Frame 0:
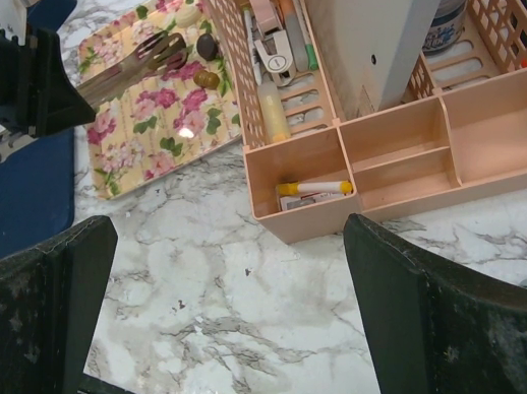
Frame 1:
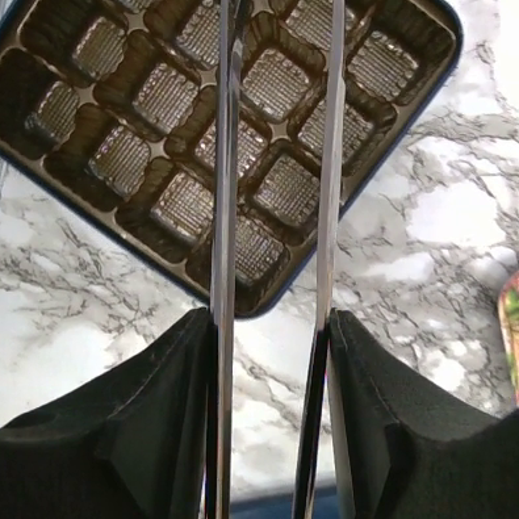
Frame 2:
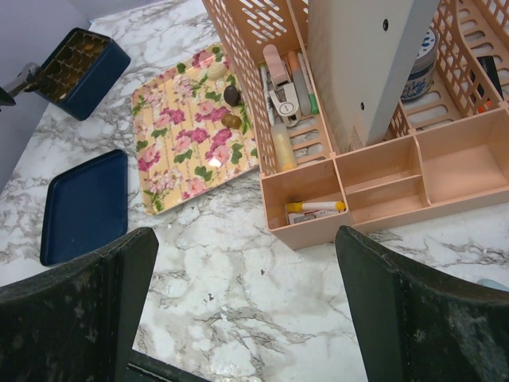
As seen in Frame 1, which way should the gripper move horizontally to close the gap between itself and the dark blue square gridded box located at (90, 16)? Left.
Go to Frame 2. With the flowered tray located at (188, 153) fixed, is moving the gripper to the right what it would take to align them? Nope.
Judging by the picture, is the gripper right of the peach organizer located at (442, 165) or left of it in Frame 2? Left.
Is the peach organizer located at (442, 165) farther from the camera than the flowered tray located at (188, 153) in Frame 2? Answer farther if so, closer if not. Closer.
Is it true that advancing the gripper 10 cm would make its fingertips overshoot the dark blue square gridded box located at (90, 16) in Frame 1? Nope.
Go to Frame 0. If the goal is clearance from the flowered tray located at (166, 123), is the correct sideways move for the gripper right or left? Right.
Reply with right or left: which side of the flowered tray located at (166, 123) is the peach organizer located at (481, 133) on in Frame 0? Right.
